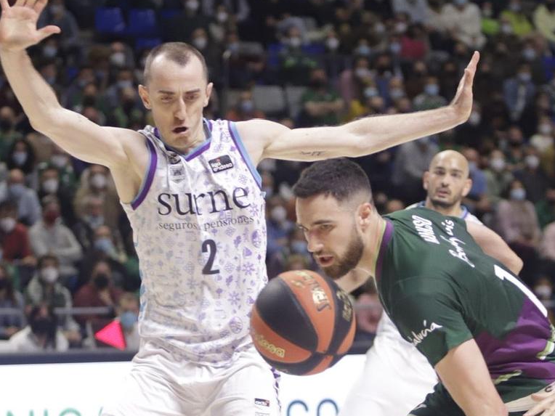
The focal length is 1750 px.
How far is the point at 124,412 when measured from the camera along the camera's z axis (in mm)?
5726

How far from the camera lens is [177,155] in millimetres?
5975

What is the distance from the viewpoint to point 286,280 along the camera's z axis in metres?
5.98

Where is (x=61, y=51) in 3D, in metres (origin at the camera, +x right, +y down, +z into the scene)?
(-2.59, -1.87, 21.21)

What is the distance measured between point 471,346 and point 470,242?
0.55 m

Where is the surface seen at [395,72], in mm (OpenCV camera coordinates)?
(1507, -1731, 22417)

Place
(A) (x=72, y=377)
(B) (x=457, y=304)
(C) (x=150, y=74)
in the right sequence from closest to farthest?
(B) (x=457, y=304) < (C) (x=150, y=74) < (A) (x=72, y=377)

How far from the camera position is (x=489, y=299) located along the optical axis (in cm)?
521

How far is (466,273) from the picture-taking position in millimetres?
5114

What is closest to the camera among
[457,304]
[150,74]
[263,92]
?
[457,304]

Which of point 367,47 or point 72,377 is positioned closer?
point 72,377

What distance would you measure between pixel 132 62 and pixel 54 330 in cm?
603

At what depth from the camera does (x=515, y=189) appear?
819 inches

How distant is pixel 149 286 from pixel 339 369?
978 centimetres

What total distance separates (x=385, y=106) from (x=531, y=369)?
16320 millimetres

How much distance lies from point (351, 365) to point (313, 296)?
9.88 metres

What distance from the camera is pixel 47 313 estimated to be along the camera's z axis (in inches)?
625

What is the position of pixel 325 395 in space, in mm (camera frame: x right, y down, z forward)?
(430, 1668, 15550)

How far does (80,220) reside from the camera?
17.9 meters

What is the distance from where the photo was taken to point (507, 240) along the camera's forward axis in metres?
19.6

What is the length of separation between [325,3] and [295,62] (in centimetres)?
219

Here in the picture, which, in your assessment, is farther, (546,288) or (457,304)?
(546,288)

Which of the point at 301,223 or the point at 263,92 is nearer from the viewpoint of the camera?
the point at 301,223
